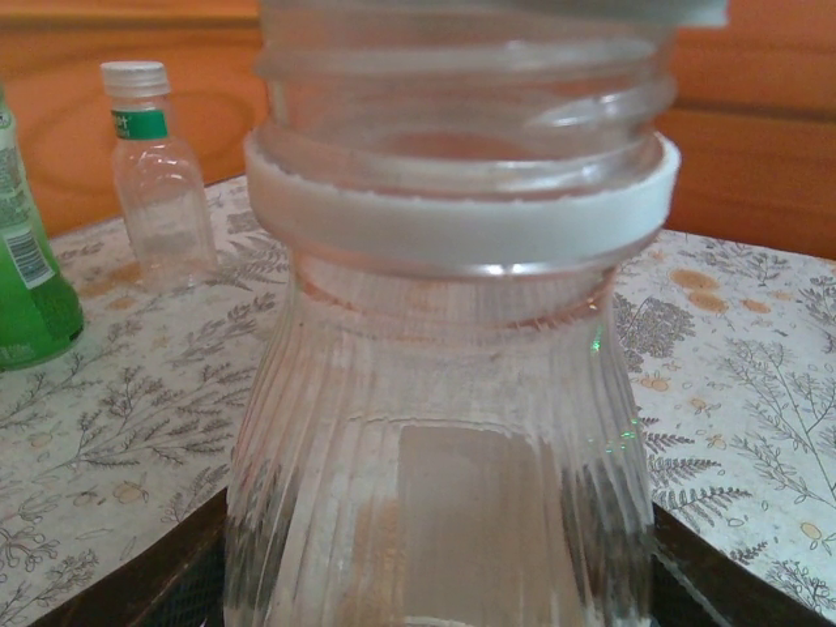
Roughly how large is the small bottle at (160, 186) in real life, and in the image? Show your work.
Real size ≈ 16.2 cm
Endpoints: (129, 62), (185, 286)
Size in pixels = √((185 - 129)² + (286 - 62)²) = 231 px
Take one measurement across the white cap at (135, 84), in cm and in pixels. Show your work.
Real size ≈ 2.2 cm
Endpoints: (135, 62), (135, 97)
Size in pixels = 97 - 62 = 35 px
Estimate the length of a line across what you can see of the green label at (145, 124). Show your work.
Real size ≈ 3.3 cm
Endpoints: (115, 126), (166, 124)
Size in pixels = √((166 - 115)² + (126 - 124)²) = 51 px
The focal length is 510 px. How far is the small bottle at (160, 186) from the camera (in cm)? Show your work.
Distance from the camera = focal length × real size / size in pixels = 510 × 16.2 / 231 = 35.8 cm
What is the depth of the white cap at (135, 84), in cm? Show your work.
Distance from the camera = focal length × real size / size in pixels = 510 × 2.2 / 35 = 32.1 cm
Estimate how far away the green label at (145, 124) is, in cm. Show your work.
Distance from the camera = focal length × real size / size in pixels = 510 × 3.3 / 51 = 33.0 cm
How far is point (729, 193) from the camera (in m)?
0.562
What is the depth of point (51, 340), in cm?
31.6
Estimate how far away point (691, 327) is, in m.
0.384
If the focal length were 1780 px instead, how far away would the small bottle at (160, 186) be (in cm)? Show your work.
Distance from the camera = focal length × real size / size in pixels = 1780 × 16.2 / 231 = 124.8 cm
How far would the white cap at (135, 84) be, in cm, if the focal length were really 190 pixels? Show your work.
Distance from the camera = focal length × real size / size in pixels = 190 × 2.2 / 35 = 11.9 cm
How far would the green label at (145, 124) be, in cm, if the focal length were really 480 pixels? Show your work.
Distance from the camera = focal length × real size / size in pixels = 480 × 3.3 / 51 = 31.1 cm
